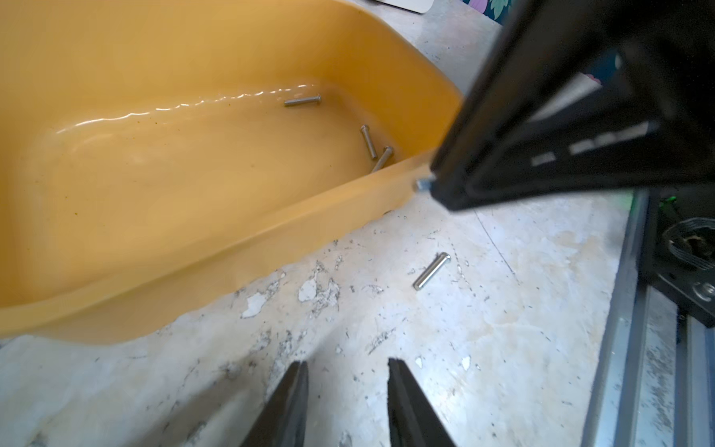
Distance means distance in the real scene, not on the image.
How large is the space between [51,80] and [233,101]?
3.74 inches

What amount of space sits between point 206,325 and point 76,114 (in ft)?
0.47

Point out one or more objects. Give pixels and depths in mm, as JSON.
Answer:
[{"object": "aluminium rail", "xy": [628, 312], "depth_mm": 200}, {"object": "loose pin-like screw", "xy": [431, 271], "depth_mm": 175}]

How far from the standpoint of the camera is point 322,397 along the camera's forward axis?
125mm

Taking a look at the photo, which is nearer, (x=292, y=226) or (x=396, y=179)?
(x=292, y=226)

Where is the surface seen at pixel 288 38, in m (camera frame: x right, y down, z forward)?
(-0.052, -0.131, 0.199)

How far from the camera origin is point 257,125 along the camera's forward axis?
0.651ft

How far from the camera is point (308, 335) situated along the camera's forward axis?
137 mm

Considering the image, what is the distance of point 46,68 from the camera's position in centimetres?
13.3

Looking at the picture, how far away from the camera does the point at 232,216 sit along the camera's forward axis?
0.515 feet

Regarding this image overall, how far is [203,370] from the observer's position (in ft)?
0.39

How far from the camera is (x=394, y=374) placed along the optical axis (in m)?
0.09

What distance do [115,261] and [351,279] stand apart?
0.12 meters

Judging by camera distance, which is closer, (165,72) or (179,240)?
(179,240)

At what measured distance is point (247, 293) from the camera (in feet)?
0.46

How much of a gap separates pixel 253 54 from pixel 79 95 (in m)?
0.10

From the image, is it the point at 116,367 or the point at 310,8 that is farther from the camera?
the point at 310,8

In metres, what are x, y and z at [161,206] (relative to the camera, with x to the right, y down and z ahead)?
(-0.111, -0.009, 0.149)
